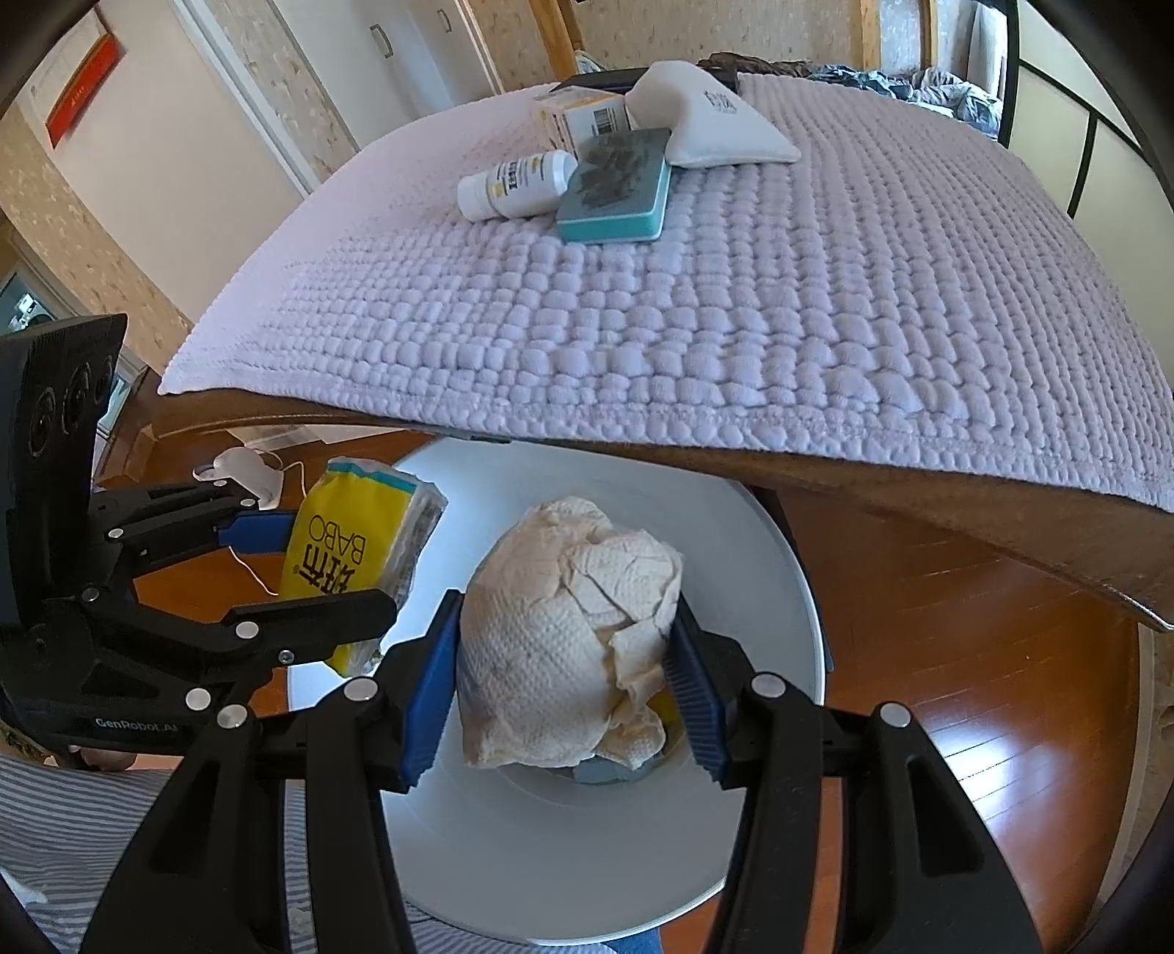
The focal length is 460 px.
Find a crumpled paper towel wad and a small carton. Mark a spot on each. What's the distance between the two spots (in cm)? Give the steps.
Crumpled paper towel wad: pixel (566, 646), depth ≈ 9.7 cm
Small carton: pixel (580, 118), depth ≈ 18.5 cm
Gap across the image ≈ 24.3 cm
Depth gap = 18.5 − 9.7 = 8.8 cm
Total distance = √(gap across the image² + depth gap²) = √(24.3² + 8.8²) = 25.8 cm
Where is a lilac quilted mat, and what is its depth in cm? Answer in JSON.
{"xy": [661, 331], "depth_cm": 14.9}
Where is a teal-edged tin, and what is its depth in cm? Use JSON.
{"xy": [617, 188], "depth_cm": 16.9}
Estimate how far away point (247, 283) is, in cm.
29.4
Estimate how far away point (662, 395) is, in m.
0.14
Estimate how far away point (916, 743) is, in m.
0.05
